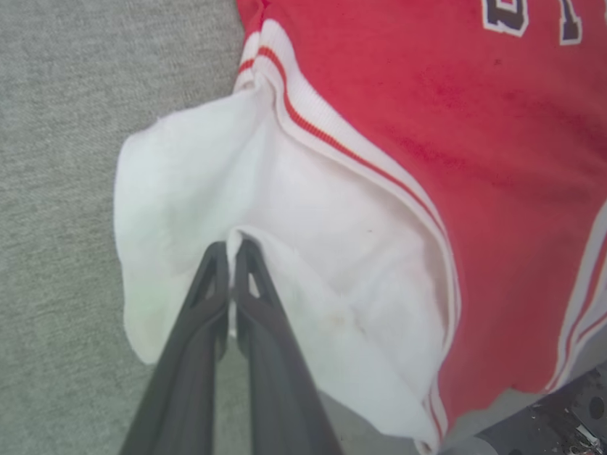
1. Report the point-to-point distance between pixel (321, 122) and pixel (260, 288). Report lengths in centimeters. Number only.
6.5
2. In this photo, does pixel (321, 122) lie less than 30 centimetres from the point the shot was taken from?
yes
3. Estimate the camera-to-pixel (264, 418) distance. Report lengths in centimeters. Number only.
6.0
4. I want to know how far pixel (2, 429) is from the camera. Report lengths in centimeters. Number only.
9.1
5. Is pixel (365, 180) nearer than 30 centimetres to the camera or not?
yes
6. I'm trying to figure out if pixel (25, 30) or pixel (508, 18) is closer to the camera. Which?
pixel (25, 30)
